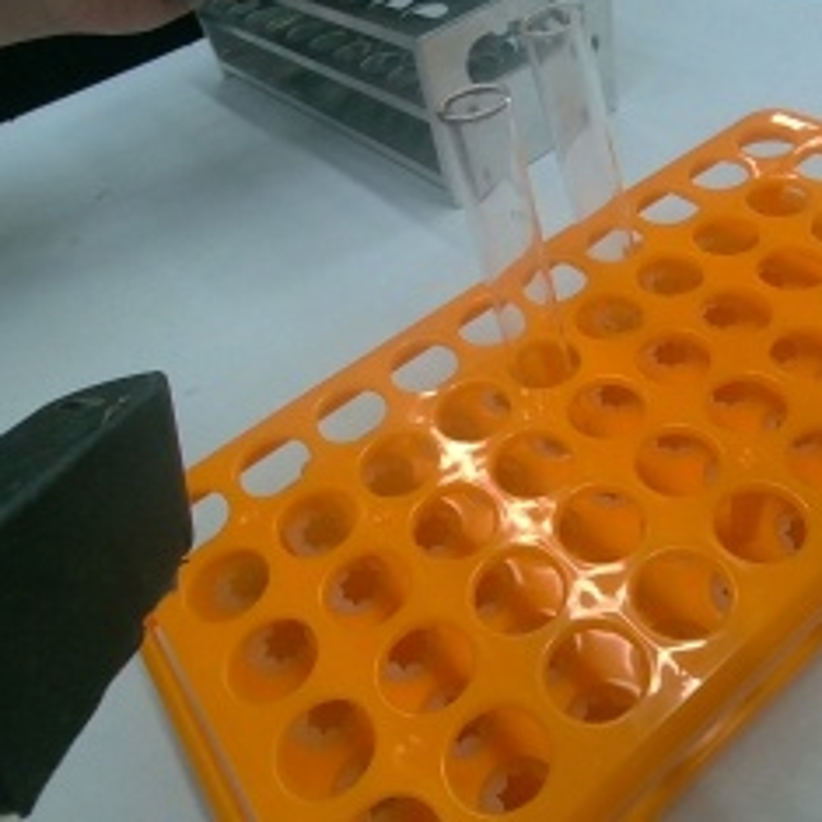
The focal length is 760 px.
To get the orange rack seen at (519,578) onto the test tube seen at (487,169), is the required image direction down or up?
Up.
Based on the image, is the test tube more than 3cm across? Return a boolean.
False
